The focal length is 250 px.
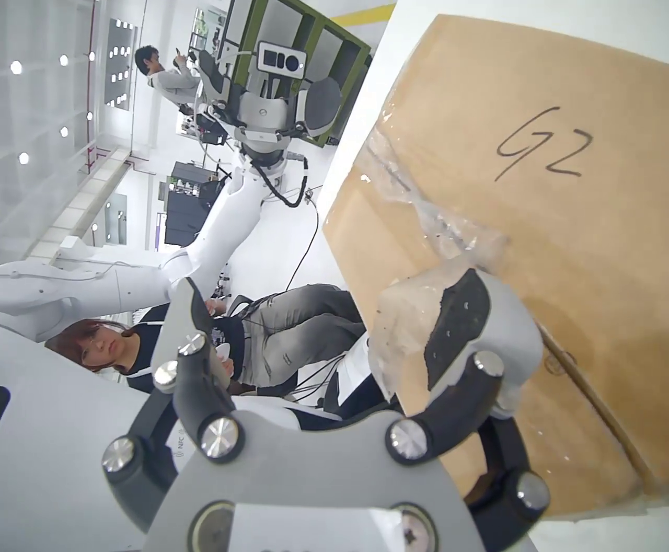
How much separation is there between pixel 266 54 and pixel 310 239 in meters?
1.809

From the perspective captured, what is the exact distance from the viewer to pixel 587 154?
0.107 m

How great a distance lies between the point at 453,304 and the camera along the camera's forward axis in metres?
0.089

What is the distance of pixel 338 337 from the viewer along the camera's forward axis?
970mm

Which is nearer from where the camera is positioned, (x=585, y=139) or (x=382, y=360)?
(x=585, y=139)

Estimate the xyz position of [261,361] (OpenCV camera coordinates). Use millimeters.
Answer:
(-268, 381, 1023)

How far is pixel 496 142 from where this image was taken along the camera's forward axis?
14.5cm

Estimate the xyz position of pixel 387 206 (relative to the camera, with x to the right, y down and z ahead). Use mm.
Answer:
(55, -56, 225)

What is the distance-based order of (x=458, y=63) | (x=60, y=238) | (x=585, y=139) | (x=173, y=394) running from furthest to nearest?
(x=60, y=238) > (x=458, y=63) > (x=585, y=139) > (x=173, y=394)

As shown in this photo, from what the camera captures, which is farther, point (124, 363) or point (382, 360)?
point (124, 363)

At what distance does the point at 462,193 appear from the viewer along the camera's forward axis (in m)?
0.162

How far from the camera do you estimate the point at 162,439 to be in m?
0.070

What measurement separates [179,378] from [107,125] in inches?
299.27

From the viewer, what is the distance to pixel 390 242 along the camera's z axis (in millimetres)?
221

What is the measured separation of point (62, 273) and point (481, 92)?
2.063 ft

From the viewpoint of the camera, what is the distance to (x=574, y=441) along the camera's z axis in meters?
0.103

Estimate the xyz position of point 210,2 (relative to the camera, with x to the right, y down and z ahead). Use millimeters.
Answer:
(-2166, -4989, 4223)

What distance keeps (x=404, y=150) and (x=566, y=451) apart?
220 millimetres

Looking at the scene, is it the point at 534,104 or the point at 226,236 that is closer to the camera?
the point at 534,104

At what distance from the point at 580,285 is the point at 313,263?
192.8 centimetres

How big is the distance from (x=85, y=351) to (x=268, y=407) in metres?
0.642

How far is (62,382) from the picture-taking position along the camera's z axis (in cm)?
30.2

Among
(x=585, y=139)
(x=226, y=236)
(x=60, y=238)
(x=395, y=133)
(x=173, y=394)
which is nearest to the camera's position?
(x=173, y=394)
